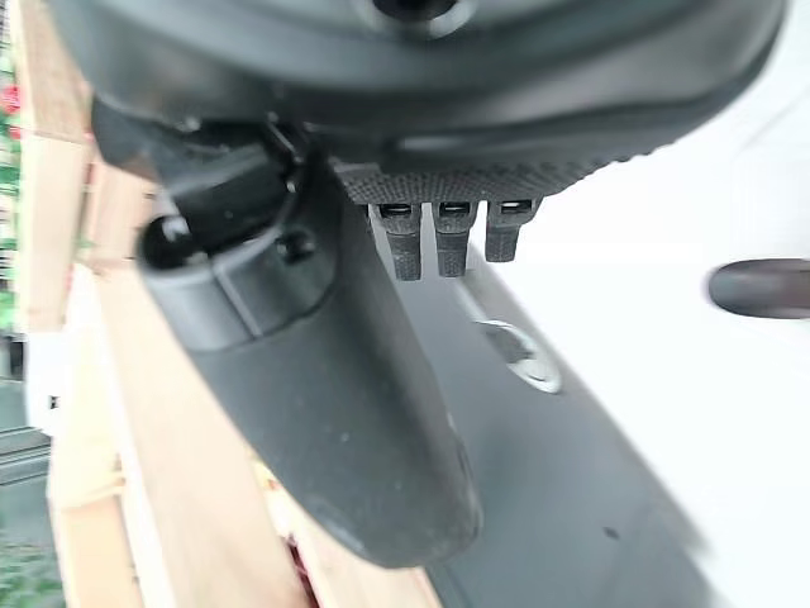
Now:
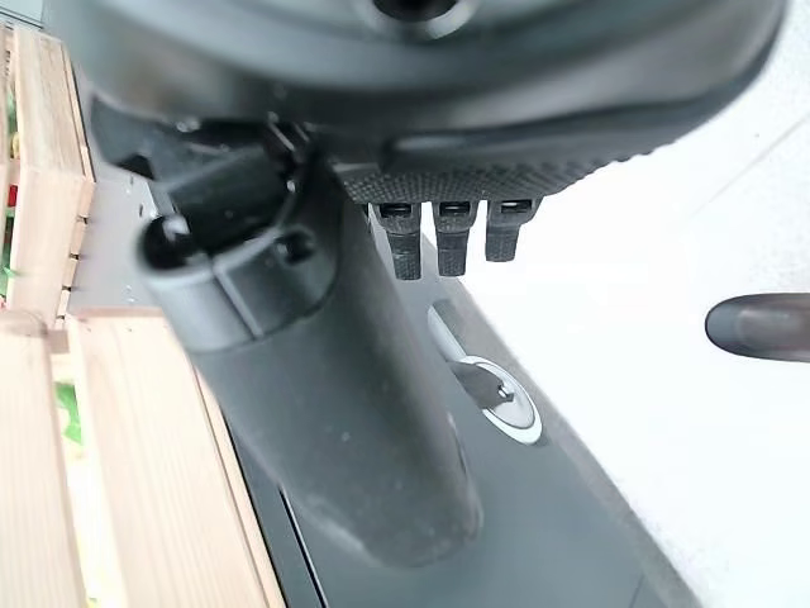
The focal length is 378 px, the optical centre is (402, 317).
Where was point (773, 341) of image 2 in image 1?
[766, 301]
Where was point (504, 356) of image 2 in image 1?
[524, 322]
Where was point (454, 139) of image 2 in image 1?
on the gripper
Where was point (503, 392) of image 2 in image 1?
[524, 350]
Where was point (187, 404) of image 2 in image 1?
hidden
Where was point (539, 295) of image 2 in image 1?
[559, 267]
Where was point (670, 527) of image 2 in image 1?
[673, 464]
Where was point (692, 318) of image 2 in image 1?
[696, 283]
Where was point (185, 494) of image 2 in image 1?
hidden
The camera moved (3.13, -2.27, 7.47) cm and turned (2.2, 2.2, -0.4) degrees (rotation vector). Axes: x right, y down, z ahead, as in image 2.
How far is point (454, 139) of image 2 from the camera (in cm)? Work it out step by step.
In image 1: it moves with the camera, so can't triangulate
Depth by eye ≈ 5.2 cm
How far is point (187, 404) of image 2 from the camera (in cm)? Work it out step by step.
In image 1: hidden, so can't triangulate
Depth by eye ≈ 27.4 cm
